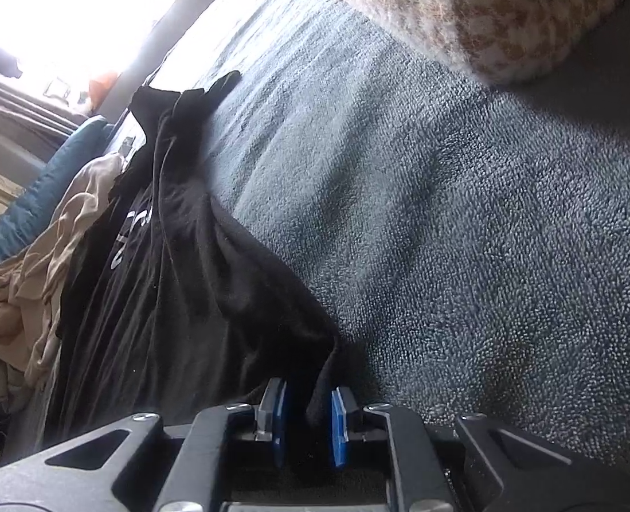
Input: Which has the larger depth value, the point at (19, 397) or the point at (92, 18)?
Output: point at (92, 18)
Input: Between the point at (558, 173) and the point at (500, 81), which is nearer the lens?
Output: point at (558, 173)
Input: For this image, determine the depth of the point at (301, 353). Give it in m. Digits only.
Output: 0.145
